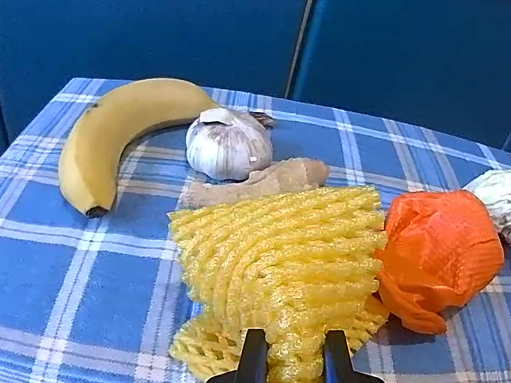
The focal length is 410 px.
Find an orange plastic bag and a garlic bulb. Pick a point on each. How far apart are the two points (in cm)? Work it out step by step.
Orange plastic bag: pixel (441, 254), depth ≈ 19.1 cm
Garlic bulb: pixel (229, 144), depth ≈ 23.5 cm
Difference across the image ≈ 12.8 cm
Depth difference = 23.5 − 19.1 = 4.4 cm
Distance = √(difference across the image² + depth difference²) = √(12.8² + 4.4²) = 13.5 cm
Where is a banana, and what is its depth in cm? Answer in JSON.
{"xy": [134, 109], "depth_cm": 24.5}
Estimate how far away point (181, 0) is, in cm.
37.6
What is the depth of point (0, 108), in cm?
38.0
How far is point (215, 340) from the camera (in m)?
0.164
